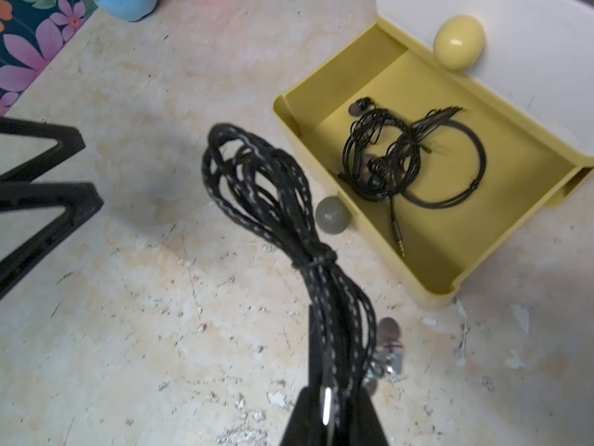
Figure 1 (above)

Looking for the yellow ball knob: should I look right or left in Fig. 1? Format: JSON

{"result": "right"}

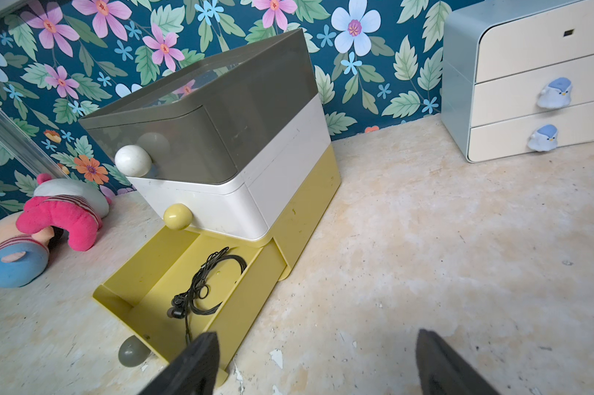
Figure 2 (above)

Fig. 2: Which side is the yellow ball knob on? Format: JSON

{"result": "left"}

